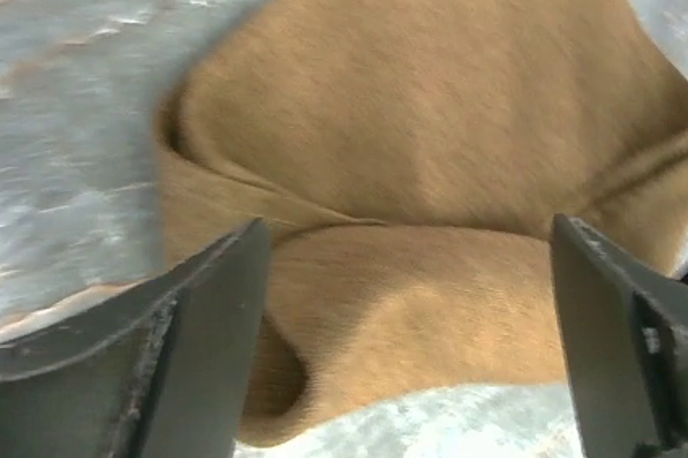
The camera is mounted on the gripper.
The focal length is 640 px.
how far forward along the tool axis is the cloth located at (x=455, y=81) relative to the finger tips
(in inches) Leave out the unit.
4
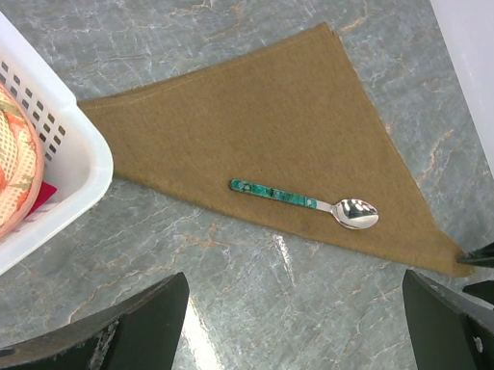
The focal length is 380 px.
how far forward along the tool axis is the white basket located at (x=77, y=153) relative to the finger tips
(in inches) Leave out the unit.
5
